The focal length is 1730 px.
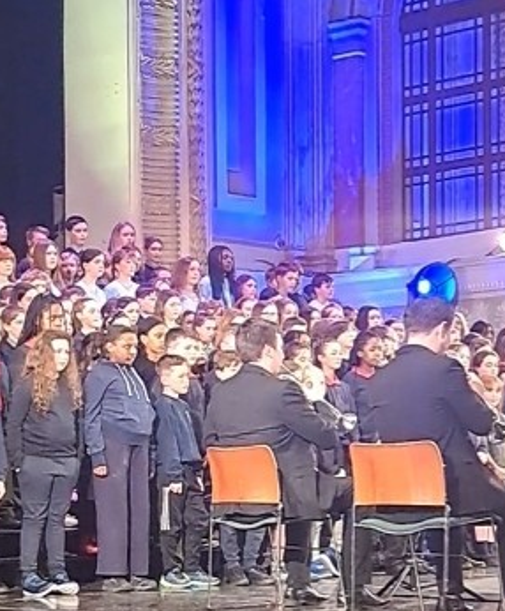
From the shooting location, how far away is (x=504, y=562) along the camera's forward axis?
7.86 metres

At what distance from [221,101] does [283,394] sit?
889cm

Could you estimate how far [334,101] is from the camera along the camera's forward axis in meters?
18.3

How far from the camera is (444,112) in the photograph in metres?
17.8

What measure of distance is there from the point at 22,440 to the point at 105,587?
3.08 feet

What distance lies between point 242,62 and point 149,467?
879cm

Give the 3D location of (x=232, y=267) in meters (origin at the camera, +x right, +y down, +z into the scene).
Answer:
(-0.16, -0.30, 13.89)

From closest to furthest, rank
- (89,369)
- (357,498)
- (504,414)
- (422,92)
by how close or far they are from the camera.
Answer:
1. (357,498)
2. (89,369)
3. (504,414)
4. (422,92)

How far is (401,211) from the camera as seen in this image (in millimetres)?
17951

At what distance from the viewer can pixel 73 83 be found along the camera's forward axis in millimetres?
15332

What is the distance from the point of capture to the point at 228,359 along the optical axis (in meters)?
10.0

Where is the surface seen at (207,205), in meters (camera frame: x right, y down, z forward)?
(-0.40, -0.89, 15.46)

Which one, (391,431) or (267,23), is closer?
(391,431)

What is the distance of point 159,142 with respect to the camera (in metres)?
15.0

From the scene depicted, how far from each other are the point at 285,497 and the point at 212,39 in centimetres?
890

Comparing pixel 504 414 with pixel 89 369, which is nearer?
pixel 89 369

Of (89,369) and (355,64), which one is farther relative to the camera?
(355,64)

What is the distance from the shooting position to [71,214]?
15151mm

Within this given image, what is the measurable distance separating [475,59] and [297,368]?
8.14m

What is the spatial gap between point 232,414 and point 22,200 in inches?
273

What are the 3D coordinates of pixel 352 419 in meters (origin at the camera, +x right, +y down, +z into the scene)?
(0.60, 0.68, 10.56)

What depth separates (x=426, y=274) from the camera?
654 inches

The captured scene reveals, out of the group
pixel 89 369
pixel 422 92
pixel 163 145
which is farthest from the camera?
pixel 422 92
